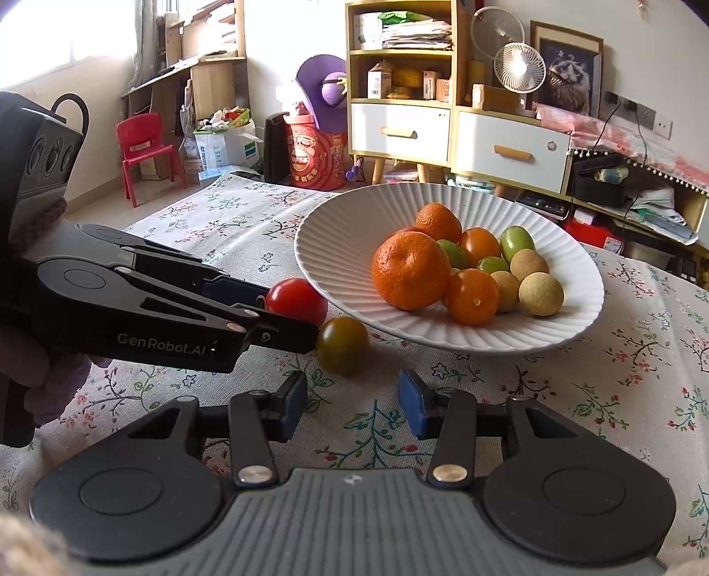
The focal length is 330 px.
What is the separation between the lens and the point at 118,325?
84 mm

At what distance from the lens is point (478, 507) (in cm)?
4.4

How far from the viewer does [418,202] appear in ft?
0.896

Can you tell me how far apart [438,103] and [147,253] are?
1013mm

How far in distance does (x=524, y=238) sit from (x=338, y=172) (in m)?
1.227

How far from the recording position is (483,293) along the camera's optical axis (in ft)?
0.511

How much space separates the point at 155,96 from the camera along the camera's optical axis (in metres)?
1.473

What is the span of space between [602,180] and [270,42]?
155.9 centimetres

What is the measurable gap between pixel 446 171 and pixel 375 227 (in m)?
0.978

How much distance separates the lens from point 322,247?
0.205 meters

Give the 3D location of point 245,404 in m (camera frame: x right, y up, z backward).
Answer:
(-0.030, -0.029, -0.086)

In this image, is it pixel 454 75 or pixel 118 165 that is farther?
pixel 118 165

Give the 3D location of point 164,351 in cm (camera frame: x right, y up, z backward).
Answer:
(-6.2, -1.7, -9.7)

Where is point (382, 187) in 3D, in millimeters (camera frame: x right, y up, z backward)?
(27, 98, -273)

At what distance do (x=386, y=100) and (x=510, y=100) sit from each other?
0.409 meters

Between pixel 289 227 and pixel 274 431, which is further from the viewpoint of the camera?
pixel 289 227

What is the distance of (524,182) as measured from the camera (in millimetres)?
872

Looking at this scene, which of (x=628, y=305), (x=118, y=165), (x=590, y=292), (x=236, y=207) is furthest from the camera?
(x=118, y=165)

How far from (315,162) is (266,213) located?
1019 millimetres

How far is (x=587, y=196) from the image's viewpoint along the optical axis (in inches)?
30.40

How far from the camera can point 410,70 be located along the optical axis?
3.128 ft

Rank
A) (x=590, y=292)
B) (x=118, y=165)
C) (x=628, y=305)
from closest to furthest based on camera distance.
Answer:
(x=590, y=292) < (x=628, y=305) < (x=118, y=165)

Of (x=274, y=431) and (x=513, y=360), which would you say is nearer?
(x=274, y=431)
